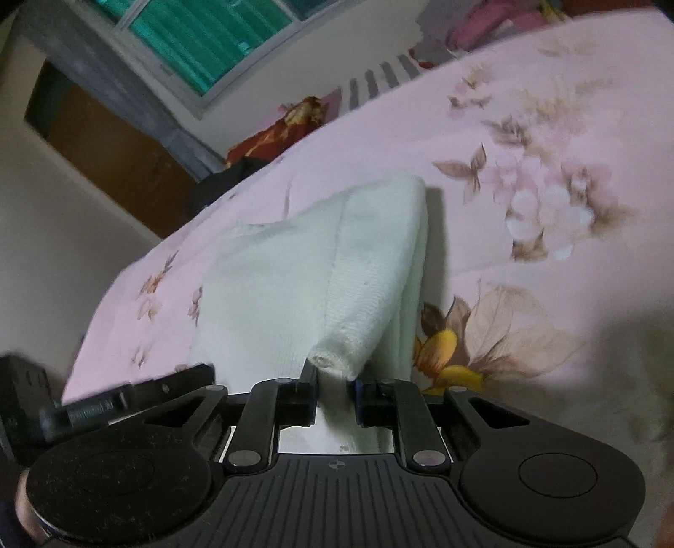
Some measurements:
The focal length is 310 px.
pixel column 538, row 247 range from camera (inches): 5.8
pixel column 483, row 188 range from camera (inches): 7.6
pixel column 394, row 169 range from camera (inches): 10.2
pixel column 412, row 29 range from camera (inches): 46.6
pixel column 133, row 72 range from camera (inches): 50.5
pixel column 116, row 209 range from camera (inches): 85.2
